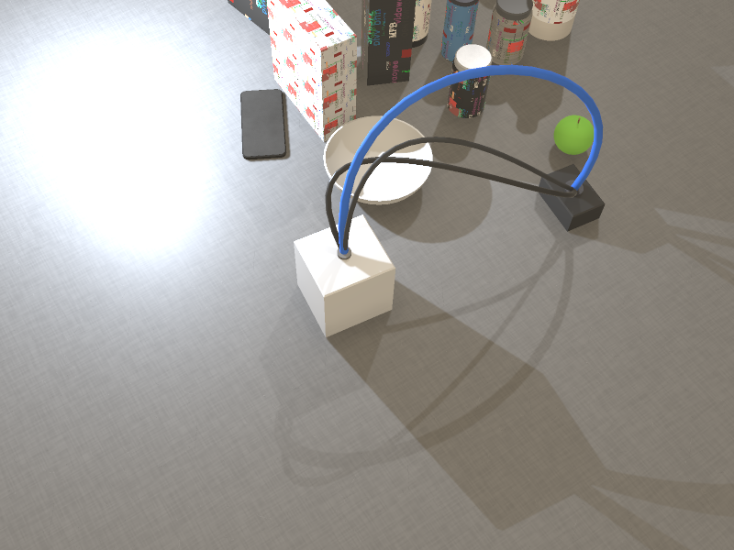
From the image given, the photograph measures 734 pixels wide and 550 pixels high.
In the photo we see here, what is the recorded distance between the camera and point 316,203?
1.38m

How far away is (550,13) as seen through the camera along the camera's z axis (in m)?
1.53

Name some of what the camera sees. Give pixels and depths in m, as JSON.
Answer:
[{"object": "phone", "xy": [262, 124], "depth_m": 1.450}, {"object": "box", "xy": [315, 61], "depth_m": 1.308}]

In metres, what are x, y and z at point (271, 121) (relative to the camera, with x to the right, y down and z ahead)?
(-0.160, -0.257, 1.453)

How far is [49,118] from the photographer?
1457 mm

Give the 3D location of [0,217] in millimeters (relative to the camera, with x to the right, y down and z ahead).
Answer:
(-569, -89, 1349)

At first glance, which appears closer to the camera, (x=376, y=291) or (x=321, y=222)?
(x=376, y=291)

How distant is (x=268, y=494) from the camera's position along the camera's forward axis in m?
1.13

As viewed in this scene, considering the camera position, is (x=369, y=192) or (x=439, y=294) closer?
(x=439, y=294)

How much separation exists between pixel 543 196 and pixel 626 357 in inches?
11.55

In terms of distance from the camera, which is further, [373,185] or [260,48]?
[260,48]

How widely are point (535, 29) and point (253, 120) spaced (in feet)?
1.77

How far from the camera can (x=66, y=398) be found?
1.19m

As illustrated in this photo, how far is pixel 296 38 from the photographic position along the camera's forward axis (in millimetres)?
1331

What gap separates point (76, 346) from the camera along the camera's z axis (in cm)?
123.5

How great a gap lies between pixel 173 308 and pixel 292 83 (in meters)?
0.44

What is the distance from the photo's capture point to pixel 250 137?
1433mm

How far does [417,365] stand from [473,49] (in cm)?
53.0
